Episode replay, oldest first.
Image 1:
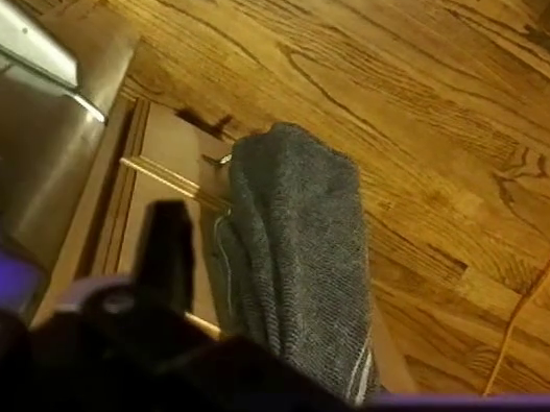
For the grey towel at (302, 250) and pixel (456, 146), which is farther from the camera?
pixel (456, 146)
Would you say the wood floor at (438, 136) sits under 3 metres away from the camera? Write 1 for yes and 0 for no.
1
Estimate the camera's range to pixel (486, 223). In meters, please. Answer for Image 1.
1.37 metres
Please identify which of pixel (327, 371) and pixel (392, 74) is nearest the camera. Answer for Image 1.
pixel (327, 371)
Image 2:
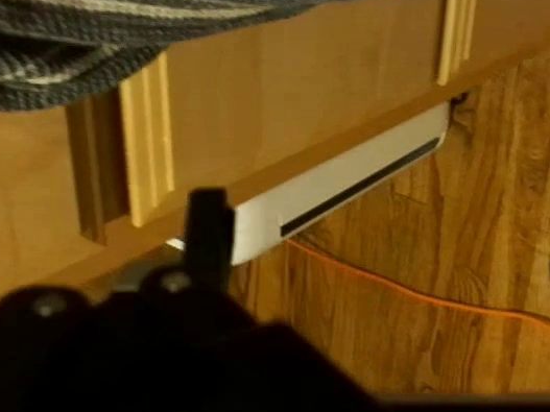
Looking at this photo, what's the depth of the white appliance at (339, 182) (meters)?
0.87 metres
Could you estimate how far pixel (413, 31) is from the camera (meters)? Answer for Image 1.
1.23 metres
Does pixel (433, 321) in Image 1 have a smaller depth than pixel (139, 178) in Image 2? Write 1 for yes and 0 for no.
0
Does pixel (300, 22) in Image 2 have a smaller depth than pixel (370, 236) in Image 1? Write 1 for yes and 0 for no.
1
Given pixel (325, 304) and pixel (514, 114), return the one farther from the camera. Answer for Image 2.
pixel (325, 304)
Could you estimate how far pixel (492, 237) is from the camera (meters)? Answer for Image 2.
1.11 metres
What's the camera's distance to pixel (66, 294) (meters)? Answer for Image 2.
0.11 metres
